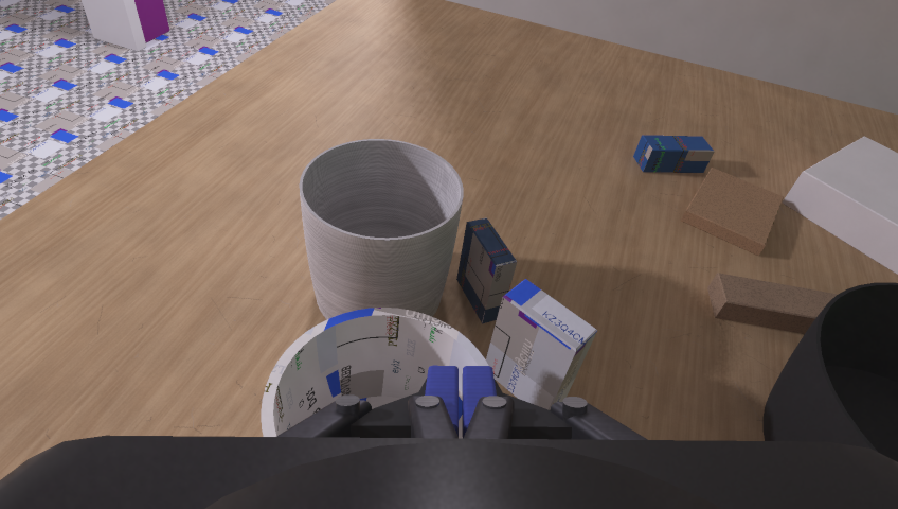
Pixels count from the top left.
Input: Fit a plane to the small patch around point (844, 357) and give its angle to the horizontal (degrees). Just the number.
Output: 80
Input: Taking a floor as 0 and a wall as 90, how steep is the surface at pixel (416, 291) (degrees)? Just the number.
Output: 88
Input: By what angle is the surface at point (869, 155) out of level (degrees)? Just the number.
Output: 0
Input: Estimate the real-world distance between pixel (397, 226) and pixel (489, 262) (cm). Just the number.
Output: 8.3
